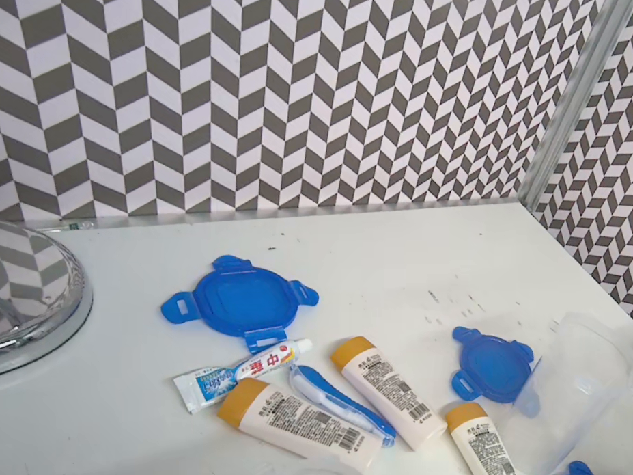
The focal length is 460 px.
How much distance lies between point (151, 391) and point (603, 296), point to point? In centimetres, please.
60 cm
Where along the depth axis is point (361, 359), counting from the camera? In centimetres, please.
43 cm
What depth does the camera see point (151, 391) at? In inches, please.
16 in
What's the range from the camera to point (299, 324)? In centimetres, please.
48 cm
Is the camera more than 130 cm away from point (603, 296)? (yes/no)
no
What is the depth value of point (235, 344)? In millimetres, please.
456 mm
